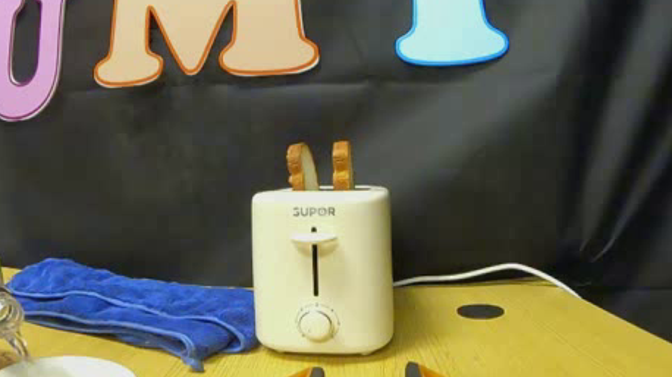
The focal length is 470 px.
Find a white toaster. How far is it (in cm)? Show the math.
Pixel: (319, 228)
Opposite edges: (252, 271), (390, 268)
Size in the image = √((390 − 252)² + (271 − 268)²) = 138 px
True size ≈ 13.2 cm
Depth = focal length × true size ÷ size in the image = 470 × 13.2 ÷ 138 = 45.0 cm
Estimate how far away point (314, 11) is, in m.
0.796
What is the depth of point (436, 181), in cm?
75.6
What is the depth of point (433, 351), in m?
0.438
